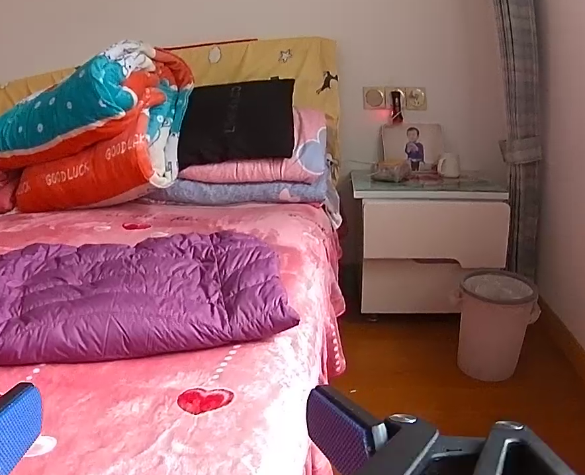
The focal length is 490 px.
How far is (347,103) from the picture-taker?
180.9cm

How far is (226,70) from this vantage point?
1.797 m

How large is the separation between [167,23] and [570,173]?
156.5cm

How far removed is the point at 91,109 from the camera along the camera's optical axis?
127.1 centimetres

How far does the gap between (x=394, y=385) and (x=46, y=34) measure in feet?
6.374

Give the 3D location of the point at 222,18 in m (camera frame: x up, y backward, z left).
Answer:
(0.860, -1.770, 0.239)

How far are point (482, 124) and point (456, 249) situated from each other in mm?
562

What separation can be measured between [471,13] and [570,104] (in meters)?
0.571

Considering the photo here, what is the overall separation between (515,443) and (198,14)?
77.18 inches

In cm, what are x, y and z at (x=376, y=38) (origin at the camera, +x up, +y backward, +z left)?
(75.5, -174.6, -34.0)

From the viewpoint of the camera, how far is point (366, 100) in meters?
1.804

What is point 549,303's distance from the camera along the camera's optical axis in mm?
1578

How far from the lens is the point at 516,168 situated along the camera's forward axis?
1.576 meters

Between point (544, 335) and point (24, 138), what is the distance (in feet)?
6.168

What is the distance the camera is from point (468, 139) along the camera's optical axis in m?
1.794

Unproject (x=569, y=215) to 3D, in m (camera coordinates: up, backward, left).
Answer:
(0.092, -1.435, -0.921)

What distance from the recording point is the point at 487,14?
167.4 centimetres

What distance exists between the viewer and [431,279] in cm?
161.0
